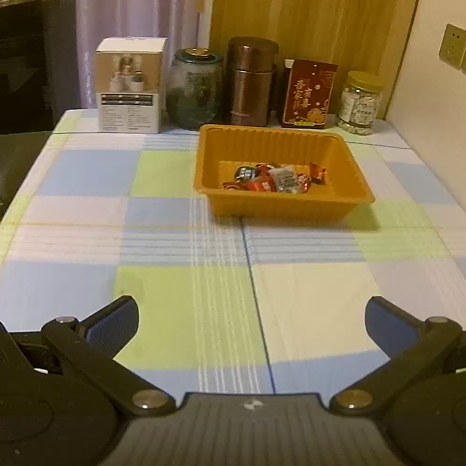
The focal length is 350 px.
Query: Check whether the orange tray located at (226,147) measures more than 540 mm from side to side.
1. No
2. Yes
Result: 1.
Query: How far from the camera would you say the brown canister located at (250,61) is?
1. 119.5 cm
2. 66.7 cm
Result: 2.
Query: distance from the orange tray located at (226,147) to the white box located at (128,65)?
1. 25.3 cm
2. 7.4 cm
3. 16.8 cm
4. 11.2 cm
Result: 1.
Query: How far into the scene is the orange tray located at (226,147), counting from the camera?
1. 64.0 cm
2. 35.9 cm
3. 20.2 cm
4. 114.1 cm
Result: 1.
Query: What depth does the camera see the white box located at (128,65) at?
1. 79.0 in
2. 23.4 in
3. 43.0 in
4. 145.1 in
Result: 2.
